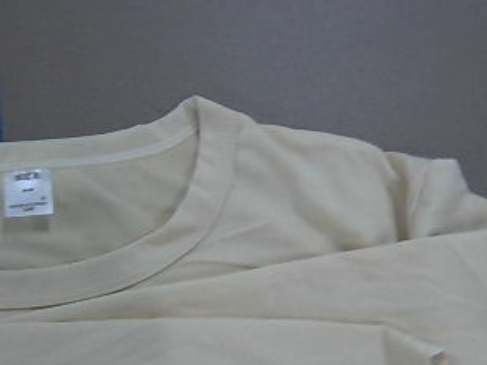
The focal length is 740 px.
The breadth of the label is about 0.02 metres.
